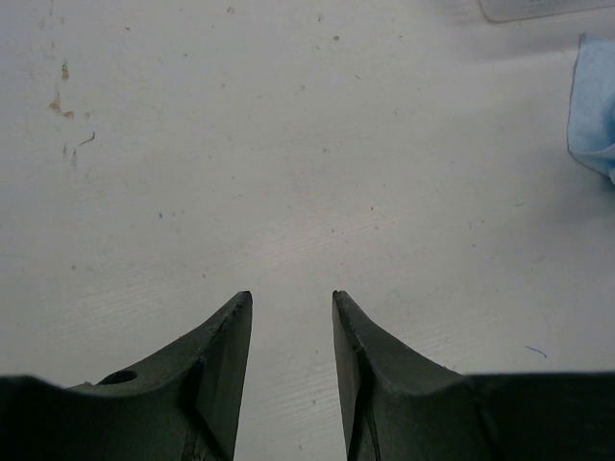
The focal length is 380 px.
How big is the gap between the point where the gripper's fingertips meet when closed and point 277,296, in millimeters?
175

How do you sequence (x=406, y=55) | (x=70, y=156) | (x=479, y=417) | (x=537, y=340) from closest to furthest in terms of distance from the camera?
(x=479, y=417) → (x=70, y=156) → (x=537, y=340) → (x=406, y=55)

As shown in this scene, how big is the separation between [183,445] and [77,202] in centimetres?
30.3

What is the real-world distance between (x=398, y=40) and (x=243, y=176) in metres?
0.22

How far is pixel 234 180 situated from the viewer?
333 millimetres

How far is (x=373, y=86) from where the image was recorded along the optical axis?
377 millimetres

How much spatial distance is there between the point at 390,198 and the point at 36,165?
0.31 m

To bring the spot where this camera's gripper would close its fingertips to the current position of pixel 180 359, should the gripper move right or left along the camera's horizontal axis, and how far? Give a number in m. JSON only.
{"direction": "left", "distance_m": 0.021}

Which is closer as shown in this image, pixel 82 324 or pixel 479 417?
pixel 479 417

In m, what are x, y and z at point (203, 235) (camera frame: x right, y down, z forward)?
(-0.094, 0.002, 0.318)

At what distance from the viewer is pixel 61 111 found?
0.32 meters

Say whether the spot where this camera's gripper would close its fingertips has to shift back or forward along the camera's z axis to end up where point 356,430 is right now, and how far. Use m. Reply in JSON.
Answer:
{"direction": "back", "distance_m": 0.064}

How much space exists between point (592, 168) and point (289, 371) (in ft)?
1.26

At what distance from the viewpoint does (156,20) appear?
35.0cm

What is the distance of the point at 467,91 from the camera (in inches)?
15.63

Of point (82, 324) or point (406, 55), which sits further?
point (406, 55)

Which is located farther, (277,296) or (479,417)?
(277,296)

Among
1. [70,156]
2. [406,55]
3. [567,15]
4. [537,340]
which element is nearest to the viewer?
[70,156]

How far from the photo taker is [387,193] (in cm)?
35.7

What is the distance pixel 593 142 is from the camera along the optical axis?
0.41m

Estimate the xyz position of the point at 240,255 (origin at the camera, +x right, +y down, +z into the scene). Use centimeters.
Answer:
(-6.2, 1.9, 32.1)

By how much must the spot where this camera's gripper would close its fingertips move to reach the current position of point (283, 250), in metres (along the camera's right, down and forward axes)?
(-0.018, -0.010, 0.180)

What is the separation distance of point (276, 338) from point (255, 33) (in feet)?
0.95

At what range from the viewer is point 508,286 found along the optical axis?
36.1 centimetres

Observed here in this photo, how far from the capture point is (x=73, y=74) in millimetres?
326

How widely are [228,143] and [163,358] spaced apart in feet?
0.93

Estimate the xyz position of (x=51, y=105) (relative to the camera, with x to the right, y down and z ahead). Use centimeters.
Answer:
(-22.5, -11.0, 31.7)
